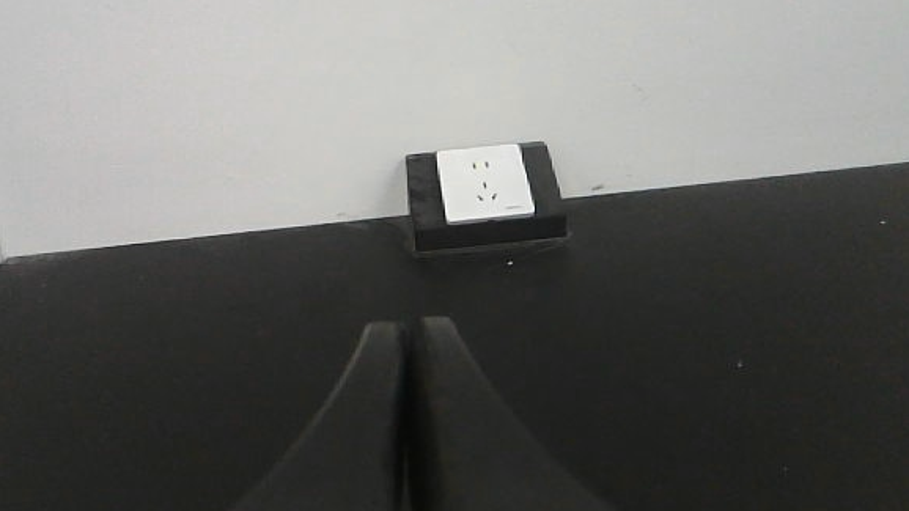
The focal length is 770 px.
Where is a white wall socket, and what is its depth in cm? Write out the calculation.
Position in the image: (482, 180)
Edge pixels: (441, 188), (527, 179)
Span in pixels = sqrt((527 - 441)^2 + (188 - 179)^2) = 86 px
Physical span: about 8.5 cm
Distance = focal length * physical span / span in pixels = 770 * 8.5 / 86 = 76.1 cm
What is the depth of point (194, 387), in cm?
56.9
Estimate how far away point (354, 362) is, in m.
0.103
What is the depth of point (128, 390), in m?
0.573
